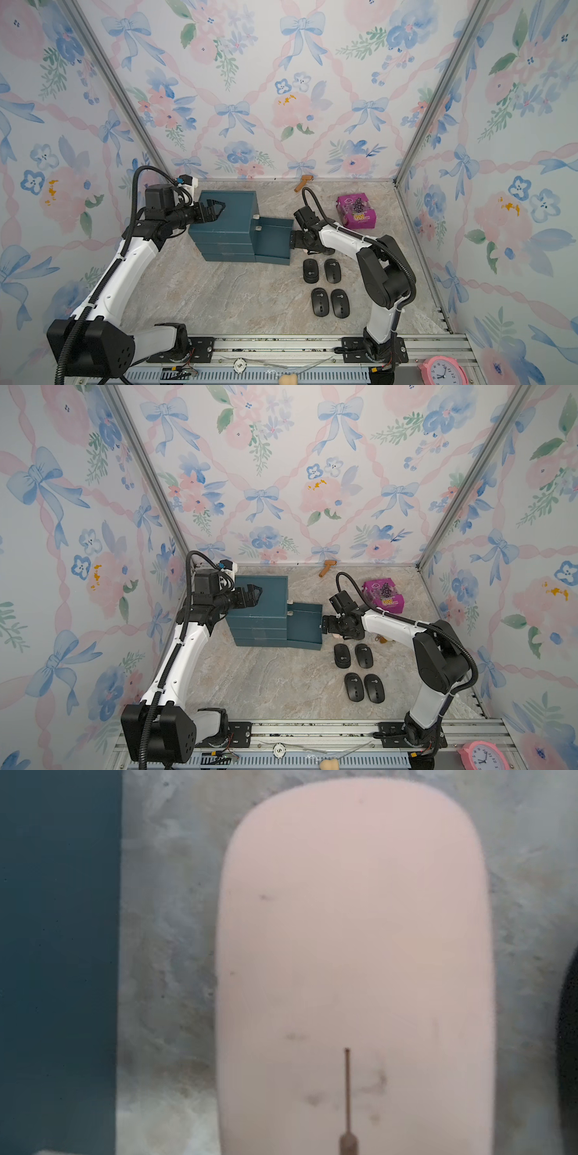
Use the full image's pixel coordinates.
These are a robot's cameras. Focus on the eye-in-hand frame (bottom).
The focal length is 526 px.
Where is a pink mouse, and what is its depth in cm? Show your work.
Position in the image: (354, 1042)
Opposite edges: (218, 1047), (495, 1047)
Apparent span = 495 - 218 = 277 px
True span ≈ 5.6 cm
Distance = focal length × true span / apparent span = 526 × 5.6 / 277 = 10.6 cm
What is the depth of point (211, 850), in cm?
12.9
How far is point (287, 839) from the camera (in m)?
0.109
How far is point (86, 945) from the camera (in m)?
0.119
